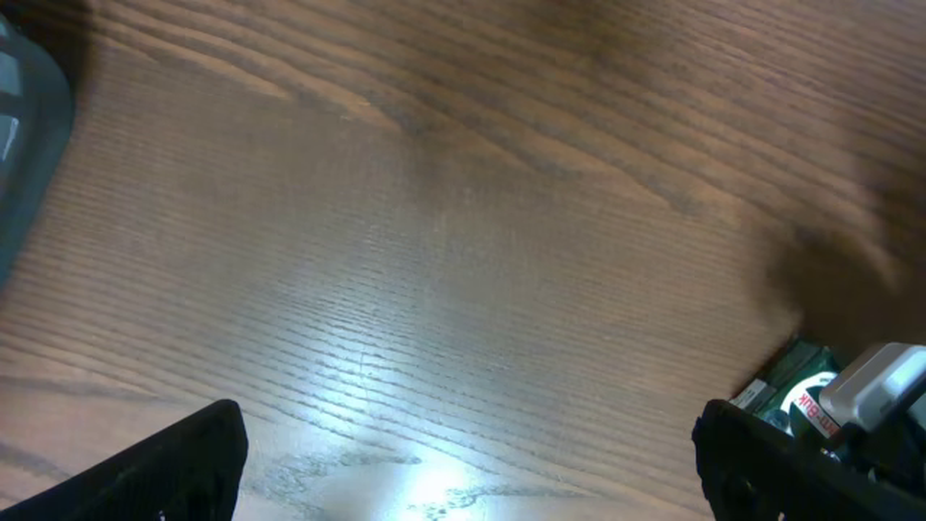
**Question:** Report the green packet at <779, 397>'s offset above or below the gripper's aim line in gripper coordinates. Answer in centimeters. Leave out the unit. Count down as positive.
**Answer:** 11.2

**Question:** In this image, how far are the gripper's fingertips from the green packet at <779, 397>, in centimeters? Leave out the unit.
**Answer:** 24.7

